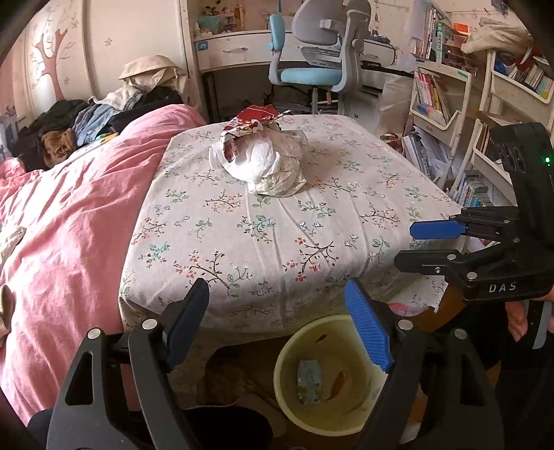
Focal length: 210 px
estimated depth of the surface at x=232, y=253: 9.0 in
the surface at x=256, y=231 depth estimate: 10.0 in
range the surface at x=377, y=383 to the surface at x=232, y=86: 74.2 in
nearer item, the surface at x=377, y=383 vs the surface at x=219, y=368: the surface at x=377, y=383
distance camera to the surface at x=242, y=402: 13.3 in
